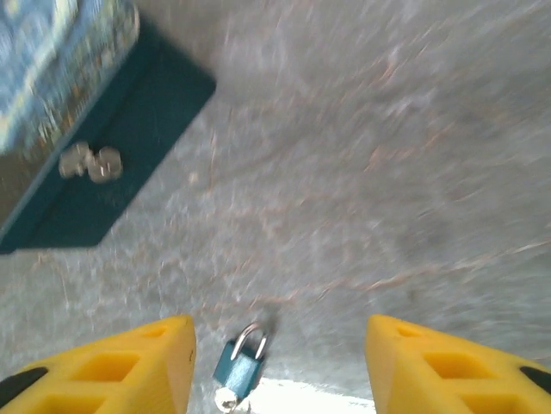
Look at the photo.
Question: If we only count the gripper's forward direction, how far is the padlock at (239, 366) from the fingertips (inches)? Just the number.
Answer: 2.6

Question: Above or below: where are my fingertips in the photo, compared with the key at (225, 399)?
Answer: Above

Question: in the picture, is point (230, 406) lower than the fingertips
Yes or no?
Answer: Yes

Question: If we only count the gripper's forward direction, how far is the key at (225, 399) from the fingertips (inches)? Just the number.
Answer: 2.6

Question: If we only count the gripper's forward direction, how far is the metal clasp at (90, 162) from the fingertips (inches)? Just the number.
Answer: 4.8

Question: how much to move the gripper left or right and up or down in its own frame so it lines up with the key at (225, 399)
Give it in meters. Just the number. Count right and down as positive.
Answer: (-0.034, 0.128)

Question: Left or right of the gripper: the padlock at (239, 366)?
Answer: left

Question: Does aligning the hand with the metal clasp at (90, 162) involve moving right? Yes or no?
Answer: No

